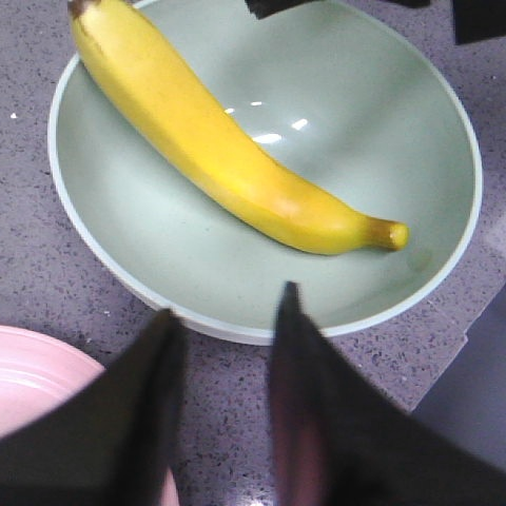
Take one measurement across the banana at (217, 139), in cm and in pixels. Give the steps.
Real size ≈ 17.0 cm
Edge pixels: (70, 20), (353, 248)
Size in pixels = √((353 − 70)² + (248 − 20)²) = 363 px
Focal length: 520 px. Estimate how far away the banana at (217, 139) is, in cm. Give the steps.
Depth = focal length × real size / size in pixels = 520 × 17.0 / 363 = 24.4 cm
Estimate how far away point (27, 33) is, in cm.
37.6
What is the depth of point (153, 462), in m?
0.088
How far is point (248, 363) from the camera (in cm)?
27.9
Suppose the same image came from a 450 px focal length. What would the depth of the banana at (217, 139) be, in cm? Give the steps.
Depth = focal length × real size / size in pixels = 450 × 17.0 / 363 = 21.1 cm
